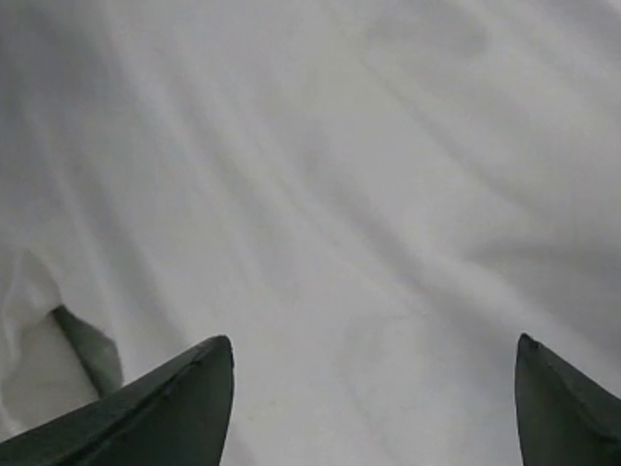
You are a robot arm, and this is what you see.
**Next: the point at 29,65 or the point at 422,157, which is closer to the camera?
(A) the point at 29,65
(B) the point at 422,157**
B

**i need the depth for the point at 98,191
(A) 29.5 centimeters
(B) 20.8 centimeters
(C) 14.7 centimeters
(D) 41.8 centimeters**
A

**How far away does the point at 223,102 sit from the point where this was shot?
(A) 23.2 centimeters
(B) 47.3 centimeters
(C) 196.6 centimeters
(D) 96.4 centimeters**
A

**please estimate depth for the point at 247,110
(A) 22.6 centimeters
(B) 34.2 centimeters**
A

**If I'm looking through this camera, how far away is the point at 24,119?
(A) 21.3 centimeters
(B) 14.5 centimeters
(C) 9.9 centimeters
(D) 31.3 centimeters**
D

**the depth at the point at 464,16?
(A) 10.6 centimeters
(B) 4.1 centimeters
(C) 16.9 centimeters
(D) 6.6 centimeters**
C

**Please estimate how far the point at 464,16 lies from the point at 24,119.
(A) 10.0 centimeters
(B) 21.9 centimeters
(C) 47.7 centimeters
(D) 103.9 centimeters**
B

